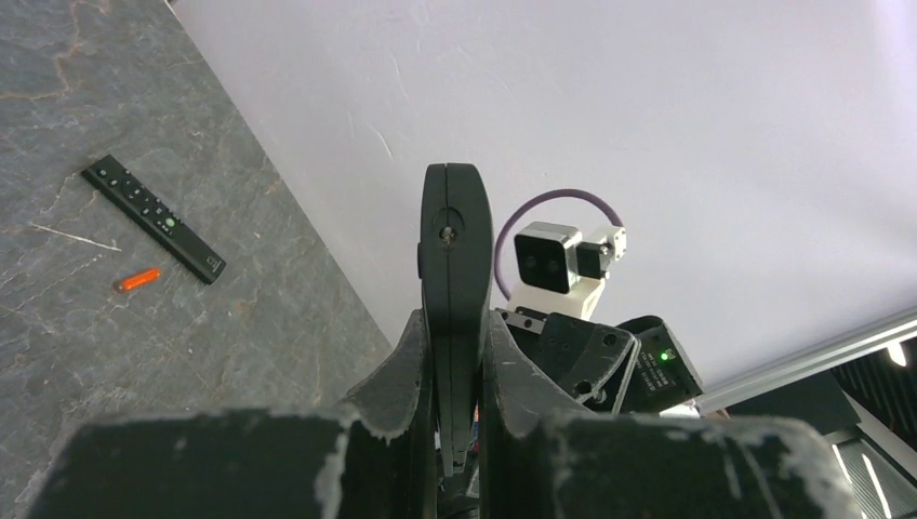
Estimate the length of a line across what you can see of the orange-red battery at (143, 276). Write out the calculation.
True span ≈ 4.0 cm
Opposite edges: (117, 289), (159, 270)
Span in the image = √((159 − 117)² + (289 − 270)²) = 46 px
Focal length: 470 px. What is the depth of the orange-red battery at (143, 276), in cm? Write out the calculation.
Depth = focal length × true span / span in the image = 470 × 4.0 / 46 = 40.9 cm
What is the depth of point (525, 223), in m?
0.772
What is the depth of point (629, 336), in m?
0.254
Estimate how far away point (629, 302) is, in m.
0.799
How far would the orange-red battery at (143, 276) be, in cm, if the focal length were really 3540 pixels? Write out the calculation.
Depth = focal length × true span / span in the image = 3540 × 4.0 / 46 = 307.8 cm
